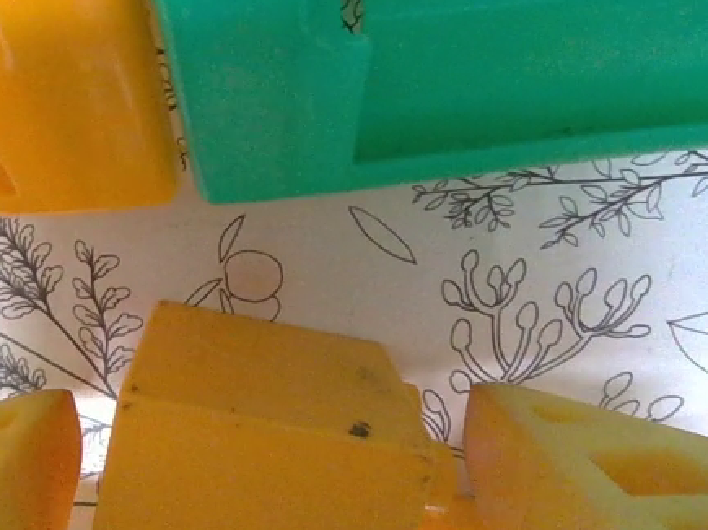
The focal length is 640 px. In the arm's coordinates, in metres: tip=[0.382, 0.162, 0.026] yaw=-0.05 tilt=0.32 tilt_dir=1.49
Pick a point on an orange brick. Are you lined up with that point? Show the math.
Orange brick: at (262, 438)
Going straight down, the gripper lands at: (274, 418)
Error right in the picture ≈ -0.001 m
Error up in the picture ≈ 0.007 m, ignoring height (the point only appears below the landing spot because of the viewpoint)
Picture right, in the arm's axes = (cos(yaw), sin(yaw)) = (cos(-0.05), sin(-0.05)) = (0.999, -0.050)
Picture up, in the arm's axes = (-sin(yaw), cos(yaw)) = (0.050, 0.999)
Move = error right × picture right + error up × picture up = -0.001 × (0.999, -0.050) + 0.007 × (0.050, 0.999) = (-0.001, 0.007) m
New position = tip + move = (0.382, 0.162) + (-0.001, 0.007) = (0.381, 0.169) m
Distance to move = √((-0.001)² + 0.007²) = 0.007 m
Lined up (within 0.02 m)? 0.007 < 0.02, so yes
